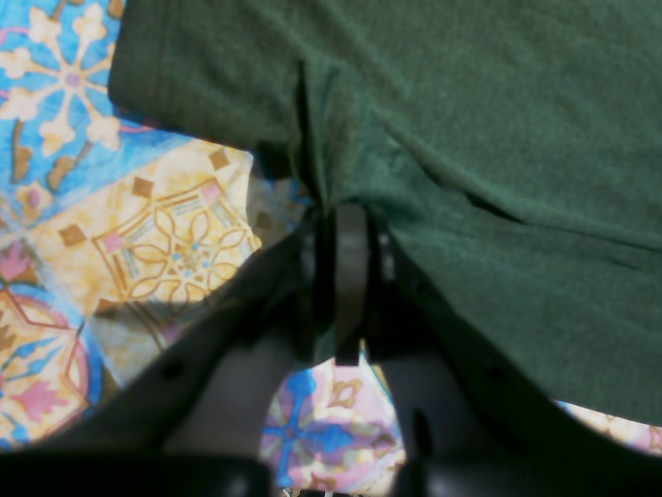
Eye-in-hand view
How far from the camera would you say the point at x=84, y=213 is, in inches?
6.2 inches
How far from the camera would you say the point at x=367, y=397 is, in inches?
7.0 inches
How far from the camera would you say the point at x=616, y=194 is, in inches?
8.0 inches
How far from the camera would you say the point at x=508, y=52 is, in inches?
7.6 inches
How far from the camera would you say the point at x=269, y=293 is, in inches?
3.3 inches
